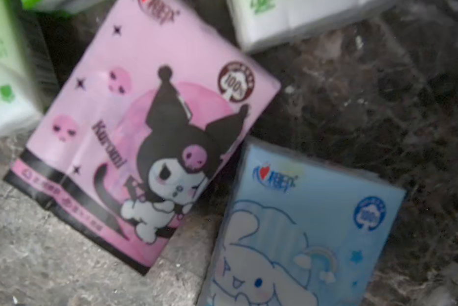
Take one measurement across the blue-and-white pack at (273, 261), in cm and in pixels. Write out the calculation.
Actual size ≈ 4.8 cm
Opposite edges: (217, 244), (365, 289)
Size in pixels = √((365 - 217)² + (289 - 244)²) = 155 px
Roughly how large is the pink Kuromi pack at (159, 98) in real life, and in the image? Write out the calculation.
Actual size ≈ 6.9 cm
Opposite edges: (71, 224), (209, 27)
Size in pixels = √((209 - 71)² + (224 - 27)²) = 241 px
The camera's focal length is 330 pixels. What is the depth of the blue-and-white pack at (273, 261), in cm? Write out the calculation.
Distance from the camera = focal length · actual size / size in pixels = 330 · 4.8 / 155 = 10.2 cm
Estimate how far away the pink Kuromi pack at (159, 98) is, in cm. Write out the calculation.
Distance from the camera = focal length · actual size / size in pixels = 330 · 6.9 / 241 = 9.4 cm
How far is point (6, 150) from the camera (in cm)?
12.6
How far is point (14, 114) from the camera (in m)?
0.10
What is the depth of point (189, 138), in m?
0.10
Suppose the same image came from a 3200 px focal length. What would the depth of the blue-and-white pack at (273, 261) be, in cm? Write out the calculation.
Distance from the camera = focal length · actual size / size in pixels = 3200 · 4.8 / 155 = 99.1 cm
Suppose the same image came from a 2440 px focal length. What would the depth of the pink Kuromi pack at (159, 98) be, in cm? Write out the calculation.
Distance from the camera = focal length · actual size / size in pixels = 2440 · 6.9 / 241 = 69.9 cm
